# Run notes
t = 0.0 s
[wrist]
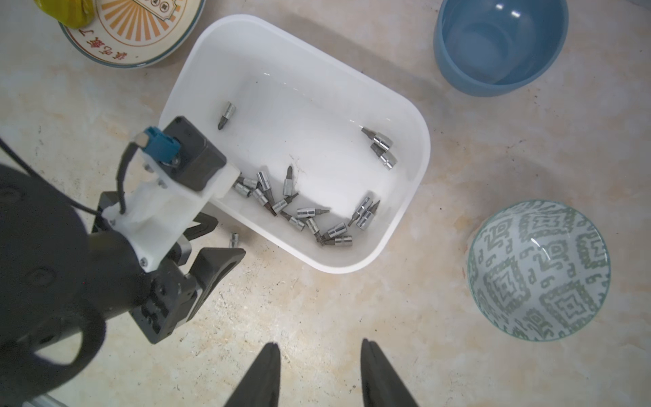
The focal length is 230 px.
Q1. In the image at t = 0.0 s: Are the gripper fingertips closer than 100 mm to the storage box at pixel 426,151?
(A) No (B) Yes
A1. A

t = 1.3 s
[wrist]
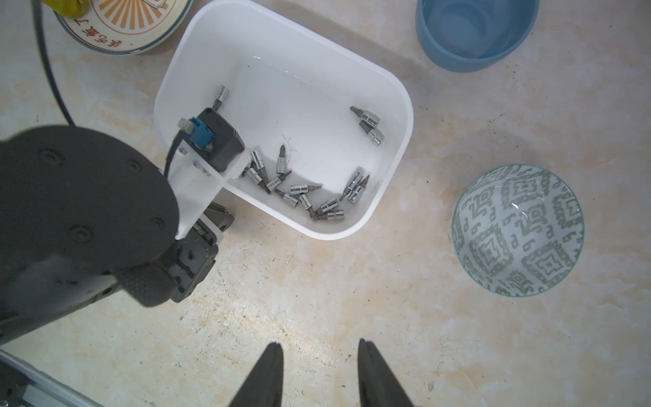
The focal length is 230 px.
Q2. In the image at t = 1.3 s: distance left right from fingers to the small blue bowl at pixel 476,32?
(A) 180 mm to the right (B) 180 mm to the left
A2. A

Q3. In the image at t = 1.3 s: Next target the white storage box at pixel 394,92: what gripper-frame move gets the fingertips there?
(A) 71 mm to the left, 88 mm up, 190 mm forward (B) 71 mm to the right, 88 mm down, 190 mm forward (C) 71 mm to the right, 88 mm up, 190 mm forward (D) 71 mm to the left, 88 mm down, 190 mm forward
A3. C

